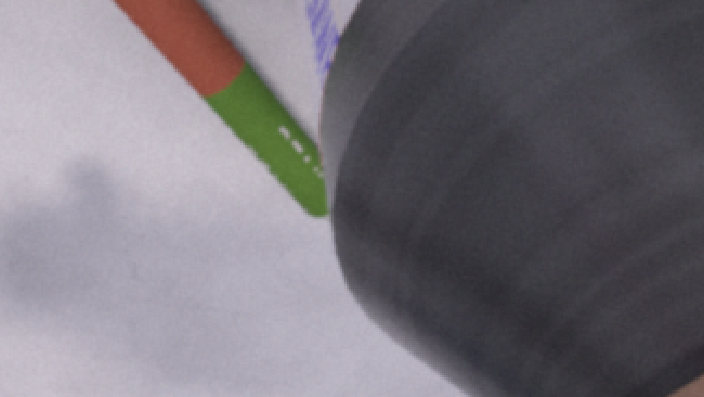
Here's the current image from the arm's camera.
Input: How far forward, along the gripper's axis, is the marker from the tips of the jaws?
Output: The approach-axis offset between the TCP and the marker is 5.7 centimetres.
Input: Left of the end effector or right of it, where's the bottle?
Output: With respect to the fingers, the bottle is located on the right.
Input: Gripper needs to go left or right to reach the surface at 44,178?
Output: To reach the surface at 44,178, the hand has to go left.
Input: How much more forward travel do the fingers need to be level with the surface at 44,178?
Output: Along the gripper's pointing direction, the surface at 44,178 lies ahead of the fingertips by 7.3 centimetres.
Input: How much lateral travel brings the tool tip in line with the marker?
Output: Taken left-right from the claw, the marker is located 2.9 centimetres to the left.
